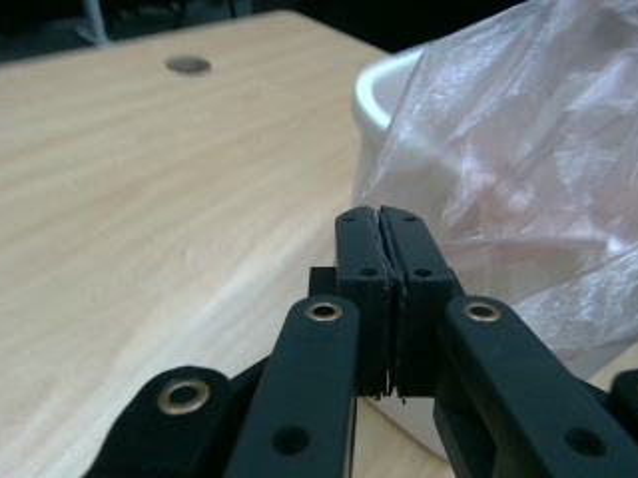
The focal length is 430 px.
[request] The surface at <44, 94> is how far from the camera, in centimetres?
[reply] Approximately 40.8 centimetres.
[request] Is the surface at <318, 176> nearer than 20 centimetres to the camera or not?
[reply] No.
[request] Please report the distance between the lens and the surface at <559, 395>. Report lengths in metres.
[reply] Approximately 0.053 metres.
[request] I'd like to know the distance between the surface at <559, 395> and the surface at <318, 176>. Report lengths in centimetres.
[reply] Approximately 32.5 centimetres.
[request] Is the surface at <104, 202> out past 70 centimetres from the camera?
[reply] No.
